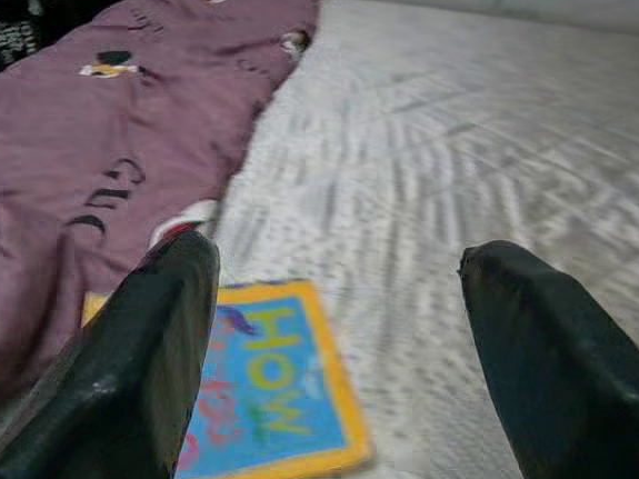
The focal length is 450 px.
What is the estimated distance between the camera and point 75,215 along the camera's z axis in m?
0.419

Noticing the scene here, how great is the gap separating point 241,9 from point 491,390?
1030 millimetres

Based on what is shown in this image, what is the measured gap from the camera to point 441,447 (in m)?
0.314

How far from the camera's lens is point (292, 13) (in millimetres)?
975

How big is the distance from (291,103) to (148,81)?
21.5 cm

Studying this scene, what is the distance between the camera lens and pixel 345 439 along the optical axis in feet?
1.006

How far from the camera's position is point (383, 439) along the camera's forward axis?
0.314 metres

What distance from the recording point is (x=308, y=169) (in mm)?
563

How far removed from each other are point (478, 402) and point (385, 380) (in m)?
0.070

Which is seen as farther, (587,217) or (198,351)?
(587,217)

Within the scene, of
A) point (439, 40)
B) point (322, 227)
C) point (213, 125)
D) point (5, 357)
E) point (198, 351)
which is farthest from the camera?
point (439, 40)

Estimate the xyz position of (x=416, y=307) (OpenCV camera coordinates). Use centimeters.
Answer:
(8.6, 6.0, 40.7)

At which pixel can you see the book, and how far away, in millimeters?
[249, 407], 313 millimeters

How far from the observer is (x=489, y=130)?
2.298 feet

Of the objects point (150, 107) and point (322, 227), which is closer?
point (322, 227)

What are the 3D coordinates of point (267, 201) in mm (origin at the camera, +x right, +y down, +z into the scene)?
(-58, -42, 505)

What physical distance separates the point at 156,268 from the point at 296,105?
2.181 feet

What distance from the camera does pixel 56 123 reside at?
562mm
